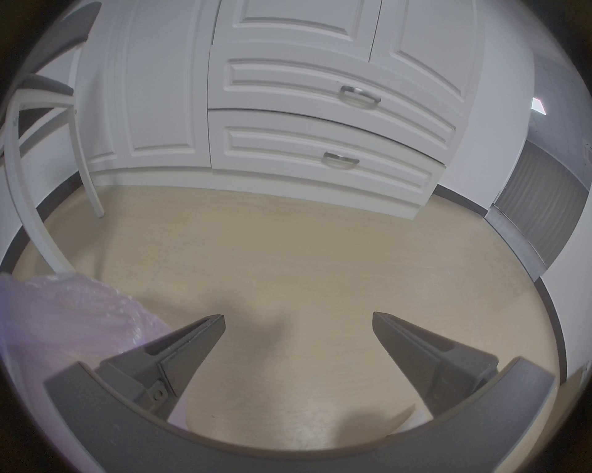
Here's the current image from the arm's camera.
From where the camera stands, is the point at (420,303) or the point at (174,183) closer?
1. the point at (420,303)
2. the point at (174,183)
1
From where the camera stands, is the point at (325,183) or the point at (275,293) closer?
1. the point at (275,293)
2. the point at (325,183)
1
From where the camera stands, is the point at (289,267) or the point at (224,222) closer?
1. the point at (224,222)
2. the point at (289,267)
2
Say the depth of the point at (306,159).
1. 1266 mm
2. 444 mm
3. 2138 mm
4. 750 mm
2
